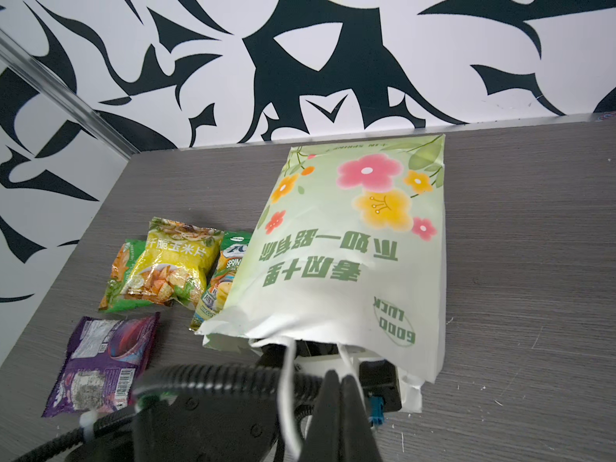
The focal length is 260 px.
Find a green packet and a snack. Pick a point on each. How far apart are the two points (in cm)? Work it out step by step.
Green packet: pixel (133, 245), depth ≈ 48.9 cm
Snack: pixel (173, 265), depth ≈ 40.7 cm
Difference in the image plane ≈ 12.9 cm
Depth difference = 48.9 − 40.7 = 8.2 cm
Distance = √(difference in the image plane² + depth difference²) = √(12.9² + 8.2²) = 15.3 cm
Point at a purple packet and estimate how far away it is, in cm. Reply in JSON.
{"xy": [108, 351], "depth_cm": 39.3}
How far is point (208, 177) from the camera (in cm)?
57.2
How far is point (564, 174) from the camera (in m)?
0.375
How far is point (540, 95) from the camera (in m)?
0.423
